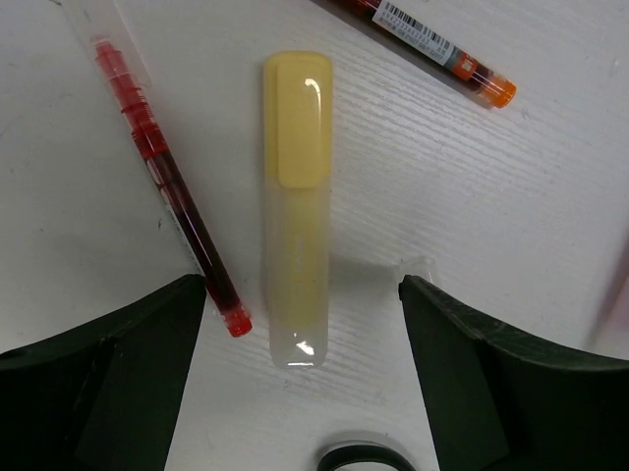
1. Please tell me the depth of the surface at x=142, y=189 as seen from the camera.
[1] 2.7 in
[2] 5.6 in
2
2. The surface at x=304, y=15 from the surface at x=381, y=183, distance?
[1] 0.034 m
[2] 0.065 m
2
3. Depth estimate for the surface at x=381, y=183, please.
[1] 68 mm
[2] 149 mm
2
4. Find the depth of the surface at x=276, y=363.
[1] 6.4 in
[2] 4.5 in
1
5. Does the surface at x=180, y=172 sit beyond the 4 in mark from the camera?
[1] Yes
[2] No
1
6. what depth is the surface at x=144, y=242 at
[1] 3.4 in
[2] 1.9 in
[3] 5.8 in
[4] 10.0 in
3
